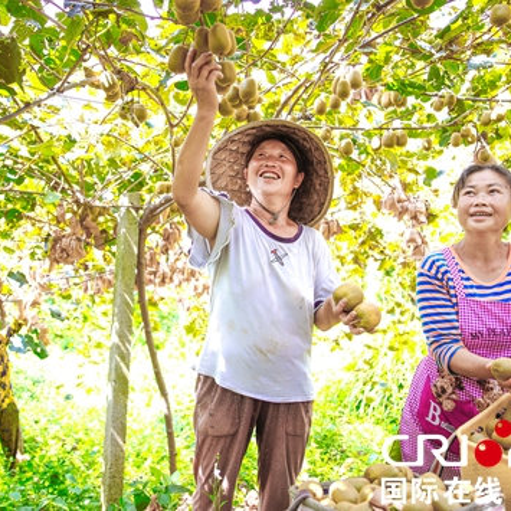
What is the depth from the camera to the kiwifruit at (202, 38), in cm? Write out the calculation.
Opposite edges: (200, 26), (201, 53)
Actual span across the line of sight ≈ 5.9 cm
Span in pixels = √((201 − 200)² + (53 − 26)²) = 27 px
Focal length ≈ 640 px
Depth = focal length × actual span / span in pixels = 640 × 5.9 / 27 = 139.9 cm
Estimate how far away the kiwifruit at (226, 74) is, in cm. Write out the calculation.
Opposite edges: (227, 60), (227, 85)
Actual span across the line of sight ≈ 6.5 cm
Span in pixels = 85 − 60 = 25 px
Depth = focal length × actual span / span in pixels = 640 × 6.5 / 25 = 166.4 cm
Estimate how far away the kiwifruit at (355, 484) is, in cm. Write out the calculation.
Opposite edges: (343, 480), (370, 484)
Actual span across the line of sight ≈ 6.5 cm
Span in pixels = √((370 − 343)² + (484 − 480)²) = 27 px
Depth = focal length × actual span / span in pixels = 640 × 6.5 / 27 = 154.1 cm
